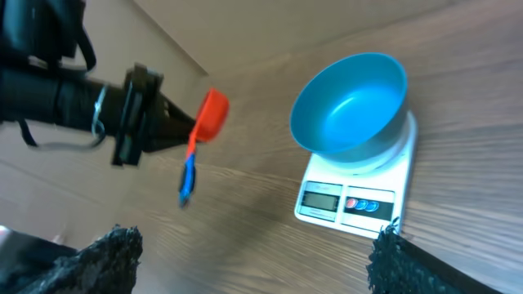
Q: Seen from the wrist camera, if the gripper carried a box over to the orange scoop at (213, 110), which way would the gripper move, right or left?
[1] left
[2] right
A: 1
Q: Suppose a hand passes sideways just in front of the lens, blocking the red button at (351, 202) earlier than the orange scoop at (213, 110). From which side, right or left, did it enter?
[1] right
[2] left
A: 1
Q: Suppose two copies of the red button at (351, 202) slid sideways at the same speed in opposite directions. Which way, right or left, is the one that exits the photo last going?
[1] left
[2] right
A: 1
